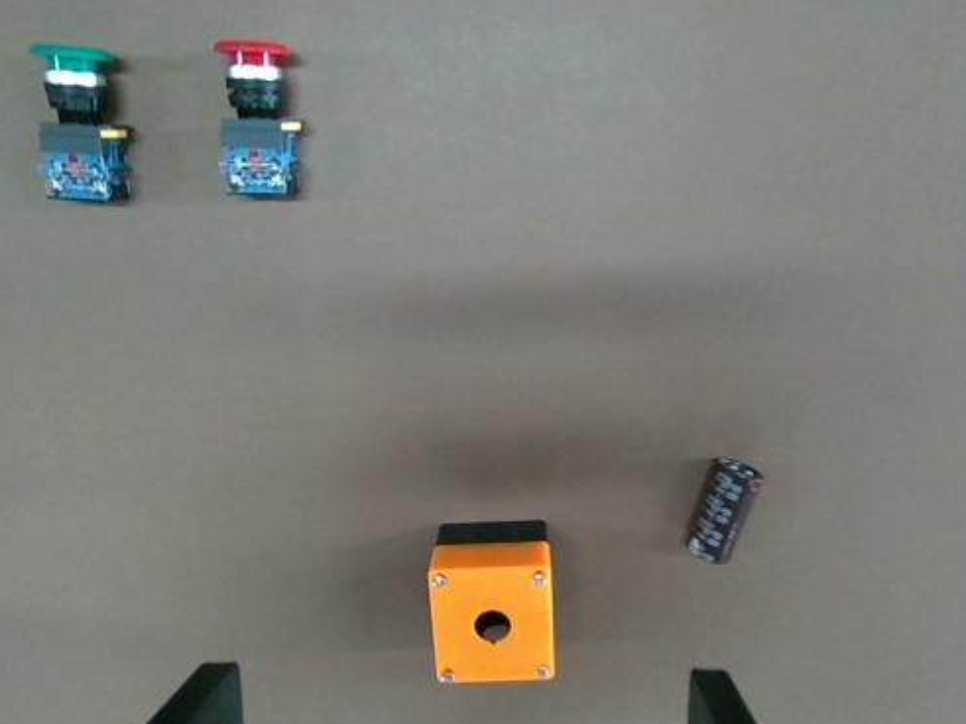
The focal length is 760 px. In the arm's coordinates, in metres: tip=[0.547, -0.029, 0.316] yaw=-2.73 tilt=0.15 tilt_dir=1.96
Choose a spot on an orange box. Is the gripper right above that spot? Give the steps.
Orange box: at (488, 579)
Going straight down, the gripper lands at: (501, 371)
Gap right in the picture ≈ -0.008 m
Gap up in the picture ≈ -0.112 m
Picture right, in the arm's axes = (cos(yaw), sin(yaw)) = (cos(-2.73), sin(-2.73)) = (-0.916, -0.400)
Picture up, in the arm's axes = (-sin(yaw), cos(yaw)) = (0.400, -0.916)
Move = gap right · picture right + gap up · picture up = -0.008 · (-0.916, -0.400) + (-0.112) · (0.400, -0.916) = (-0.037, 0.106) m
New position = tip + move = (0.547, -0.029) + (-0.037, 0.106) = (0.510, 0.077) m
Length of the move = √((-0.037)² + 0.106²) = 0.112 m
Lined up (within 0.02 m)? 0.112 ≥ 0.02, so no
